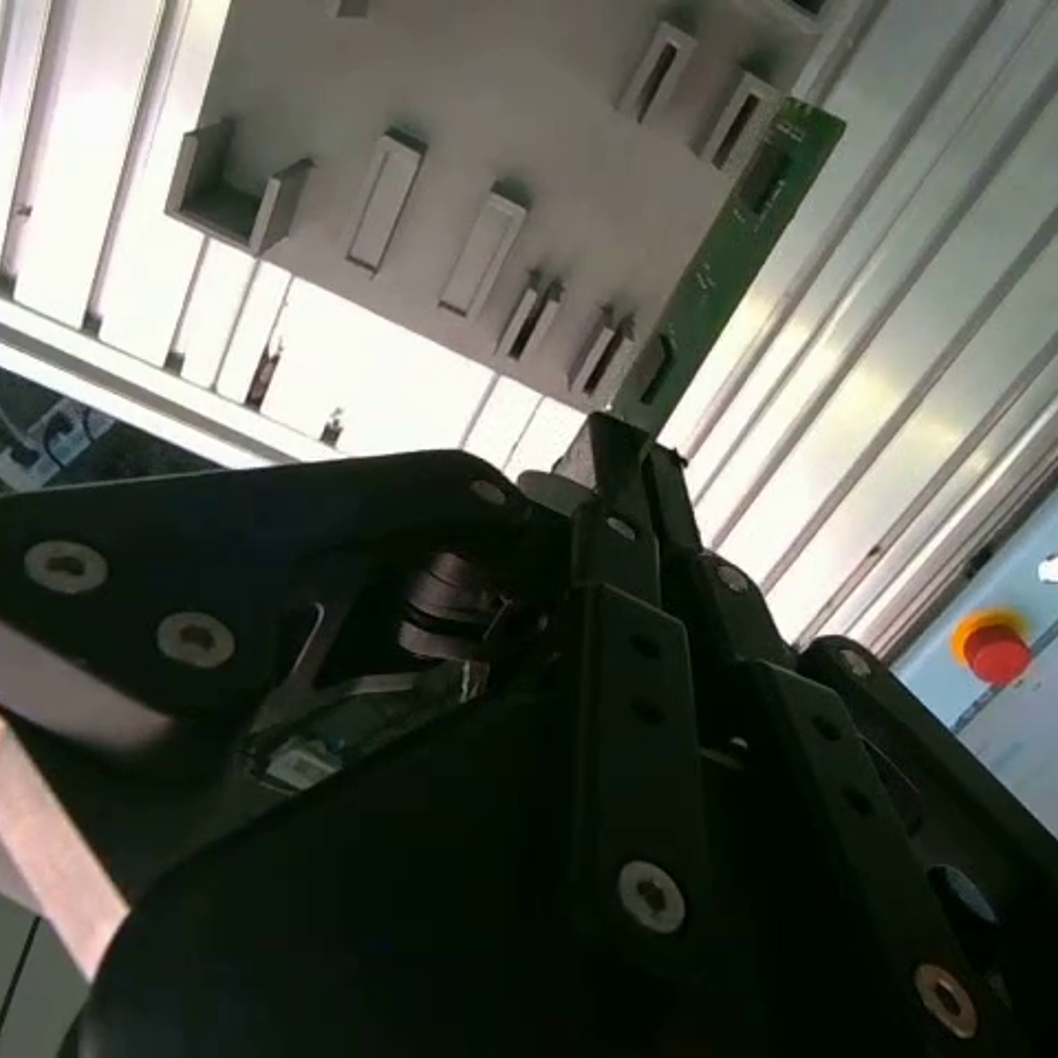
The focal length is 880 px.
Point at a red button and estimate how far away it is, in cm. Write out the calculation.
Position in the image: (999, 655)
Opposite edges: (973, 630), (1020, 677)
Span in the image = sqrt((1020 - 973)^2 + (677 - 630)^2) = 66 px
True span ≈ 3.2 cm
Depth = focal length * true span / span in the image = 880 * 3.2 / 66 = 42.7 cm
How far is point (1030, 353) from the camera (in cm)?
40.2
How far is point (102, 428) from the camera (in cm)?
129.9
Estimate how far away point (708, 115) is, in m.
0.347
